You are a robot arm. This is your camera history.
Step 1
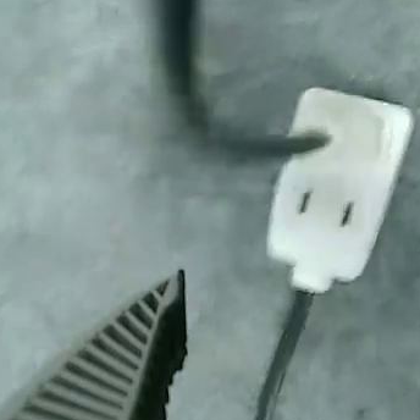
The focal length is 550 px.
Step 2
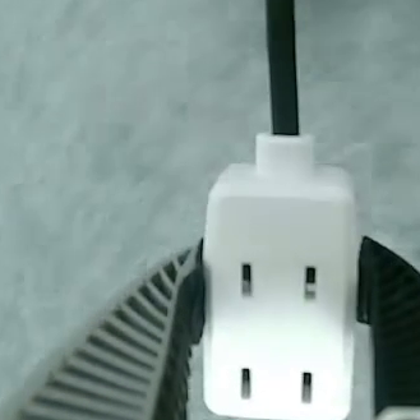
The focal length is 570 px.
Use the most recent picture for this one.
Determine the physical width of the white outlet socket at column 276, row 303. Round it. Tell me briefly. Looks like 1 in.
